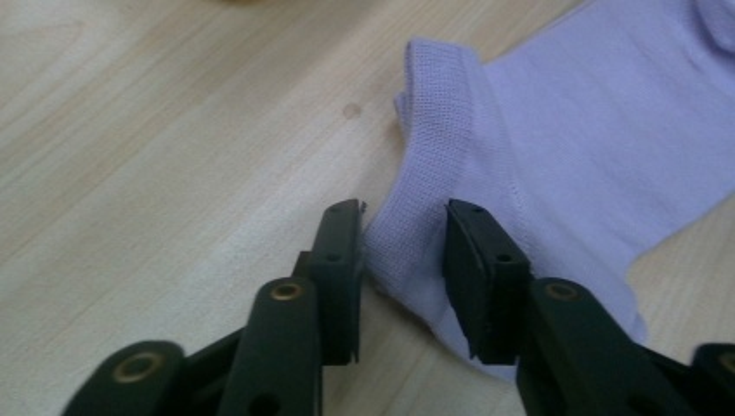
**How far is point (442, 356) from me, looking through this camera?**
In camera coordinates, point (442, 356) has a depth of 11.1 centimetres.

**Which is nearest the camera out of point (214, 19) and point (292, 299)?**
Comparing point (214, 19) and point (292, 299), the smaller distance from the camera belongs to point (292, 299).

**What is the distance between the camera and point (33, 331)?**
The estimated depth of point (33, 331) from the camera is 9.7 centimetres.

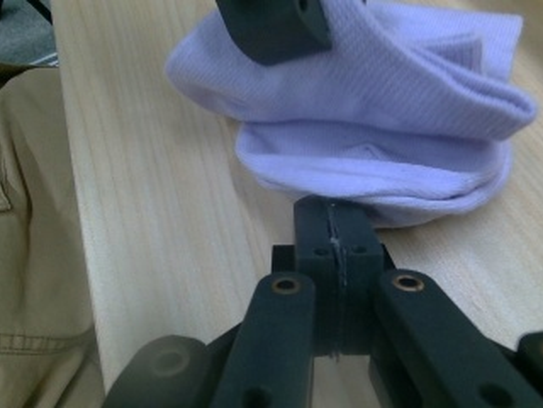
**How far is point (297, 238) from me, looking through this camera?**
In camera coordinates, point (297, 238) has a depth of 7.7 centimetres.

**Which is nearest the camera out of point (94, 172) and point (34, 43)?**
Comparing point (94, 172) and point (34, 43), the smaller distance from the camera belongs to point (94, 172).

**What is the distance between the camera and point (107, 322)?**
The estimated depth of point (107, 322) from the camera is 11.6 centimetres.

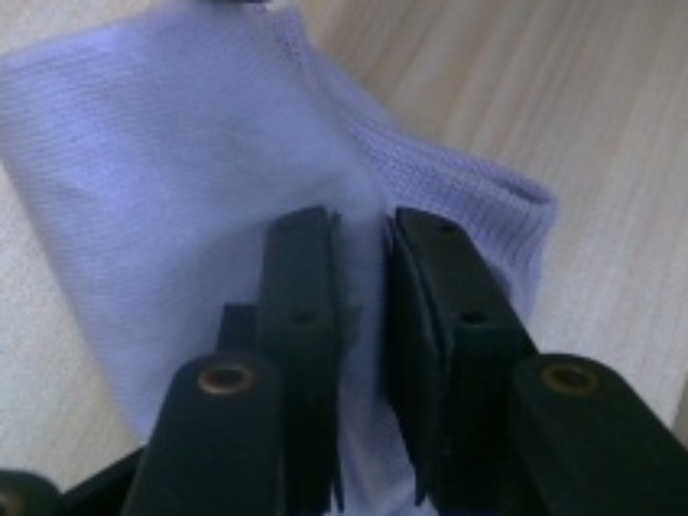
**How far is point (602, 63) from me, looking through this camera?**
In camera coordinates, point (602, 63) has a depth of 15.8 centimetres.

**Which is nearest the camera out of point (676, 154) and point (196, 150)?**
Comparing point (676, 154) and point (196, 150), the smaller distance from the camera belongs to point (196, 150).

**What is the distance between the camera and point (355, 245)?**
The estimated depth of point (355, 245) from the camera is 9.8 centimetres.

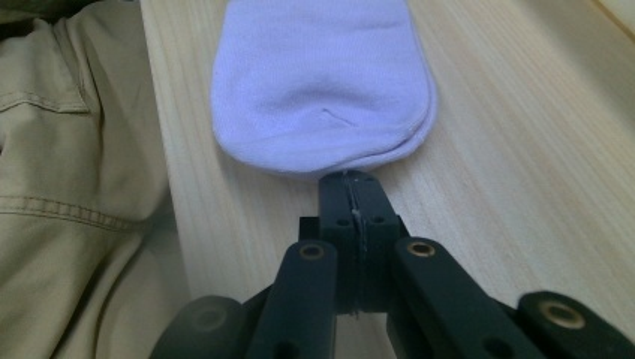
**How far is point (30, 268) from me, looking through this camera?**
In camera coordinates, point (30, 268) has a depth of 17.0 centimetres.

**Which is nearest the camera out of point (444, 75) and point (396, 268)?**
Comparing point (444, 75) and point (396, 268), the smaller distance from the camera belongs to point (396, 268).

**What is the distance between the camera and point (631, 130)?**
The estimated depth of point (631, 130) from the camera is 11.9 centimetres.

